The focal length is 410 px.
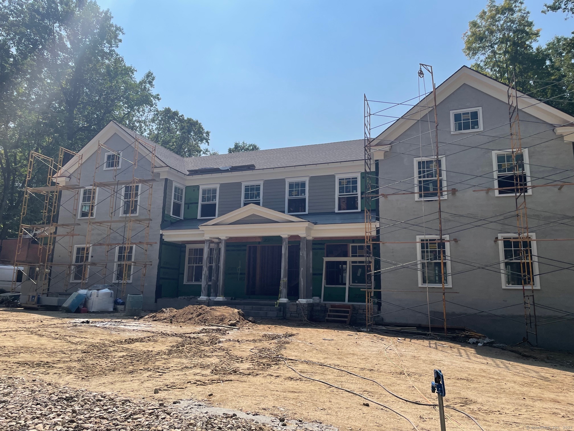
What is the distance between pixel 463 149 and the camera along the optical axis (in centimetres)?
1575

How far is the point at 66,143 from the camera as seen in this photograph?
3198 cm

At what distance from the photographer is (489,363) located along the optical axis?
9.76 metres

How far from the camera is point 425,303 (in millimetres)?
15203

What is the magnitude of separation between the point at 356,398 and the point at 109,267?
17587 millimetres

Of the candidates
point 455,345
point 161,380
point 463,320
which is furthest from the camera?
point 463,320

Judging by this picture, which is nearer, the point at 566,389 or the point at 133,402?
the point at 133,402

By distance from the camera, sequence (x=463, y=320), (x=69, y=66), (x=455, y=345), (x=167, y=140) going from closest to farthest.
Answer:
(x=455, y=345)
(x=463, y=320)
(x=69, y=66)
(x=167, y=140)

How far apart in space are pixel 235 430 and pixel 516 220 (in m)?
13.4

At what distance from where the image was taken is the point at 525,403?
6441 millimetres

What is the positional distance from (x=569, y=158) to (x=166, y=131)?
39.9 metres

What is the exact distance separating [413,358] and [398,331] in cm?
470

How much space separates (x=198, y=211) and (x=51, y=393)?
16051 millimetres

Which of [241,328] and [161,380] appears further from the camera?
[241,328]

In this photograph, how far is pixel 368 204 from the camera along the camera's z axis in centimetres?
1739

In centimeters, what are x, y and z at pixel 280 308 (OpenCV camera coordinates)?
(-28, 377, 1669)

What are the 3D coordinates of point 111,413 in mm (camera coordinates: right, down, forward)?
(-2184, 2465, 5133)

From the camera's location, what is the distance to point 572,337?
43.8ft

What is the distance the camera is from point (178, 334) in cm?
1198

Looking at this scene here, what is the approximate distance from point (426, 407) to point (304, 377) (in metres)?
2.29

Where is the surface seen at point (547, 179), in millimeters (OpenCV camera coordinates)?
(9090, -1259, 14391)

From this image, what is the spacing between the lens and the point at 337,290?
60.4 feet

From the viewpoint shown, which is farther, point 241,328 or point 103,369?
point 241,328
